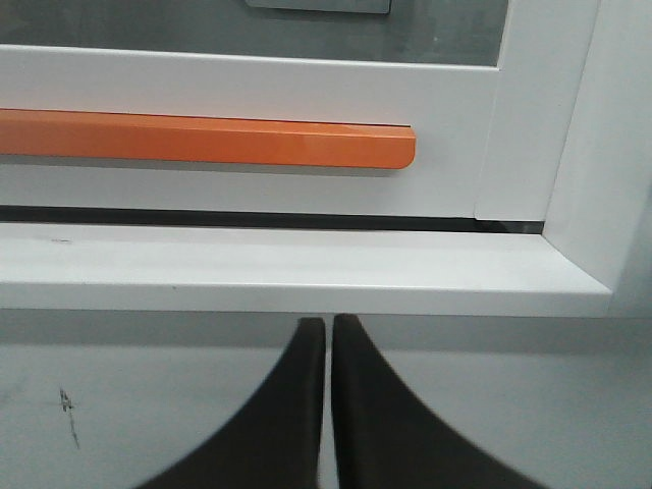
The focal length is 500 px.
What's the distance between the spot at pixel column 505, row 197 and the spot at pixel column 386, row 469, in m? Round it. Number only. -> 0.33
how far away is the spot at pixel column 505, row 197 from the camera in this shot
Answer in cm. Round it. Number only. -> 37
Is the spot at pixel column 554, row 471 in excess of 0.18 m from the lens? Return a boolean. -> True
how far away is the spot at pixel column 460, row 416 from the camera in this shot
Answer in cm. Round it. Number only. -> 34
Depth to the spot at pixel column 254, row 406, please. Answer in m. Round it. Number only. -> 0.08
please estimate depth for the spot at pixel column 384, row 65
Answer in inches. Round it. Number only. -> 13
